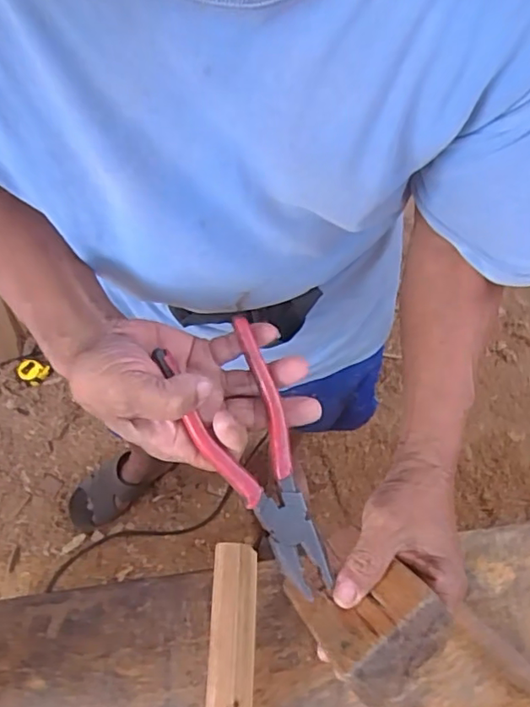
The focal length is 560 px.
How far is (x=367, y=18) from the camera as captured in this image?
234 millimetres

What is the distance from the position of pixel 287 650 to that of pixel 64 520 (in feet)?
2.74

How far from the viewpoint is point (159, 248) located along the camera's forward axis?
38.5 cm

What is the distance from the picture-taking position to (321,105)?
276 mm

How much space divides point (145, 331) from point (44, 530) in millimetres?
1045

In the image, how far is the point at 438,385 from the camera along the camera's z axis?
43.6cm

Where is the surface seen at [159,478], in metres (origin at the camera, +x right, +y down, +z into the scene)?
(-0.240, 0.284, 1.266)

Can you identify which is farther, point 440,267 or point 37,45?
point 440,267

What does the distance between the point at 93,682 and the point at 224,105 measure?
599 mm

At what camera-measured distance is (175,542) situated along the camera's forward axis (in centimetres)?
124.8

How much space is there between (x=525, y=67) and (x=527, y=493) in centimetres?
120.6

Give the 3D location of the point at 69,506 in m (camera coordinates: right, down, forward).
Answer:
(-0.446, 0.350, 1.275)

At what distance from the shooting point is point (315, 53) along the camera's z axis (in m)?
0.25

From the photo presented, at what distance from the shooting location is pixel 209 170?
322 mm

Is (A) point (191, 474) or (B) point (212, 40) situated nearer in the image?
(B) point (212, 40)

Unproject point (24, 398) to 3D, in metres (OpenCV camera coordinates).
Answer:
(-0.603, 0.113, 1.397)

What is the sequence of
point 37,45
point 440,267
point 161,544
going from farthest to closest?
point 161,544 → point 440,267 → point 37,45

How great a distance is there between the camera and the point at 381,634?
332 mm

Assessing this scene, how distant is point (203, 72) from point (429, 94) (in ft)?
0.36

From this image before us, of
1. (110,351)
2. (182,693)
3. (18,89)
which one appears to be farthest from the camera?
(182,693)

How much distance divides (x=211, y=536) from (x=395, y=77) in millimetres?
1125

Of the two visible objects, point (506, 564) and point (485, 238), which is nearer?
point (485, 238)

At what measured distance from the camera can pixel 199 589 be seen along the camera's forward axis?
24.64 inches
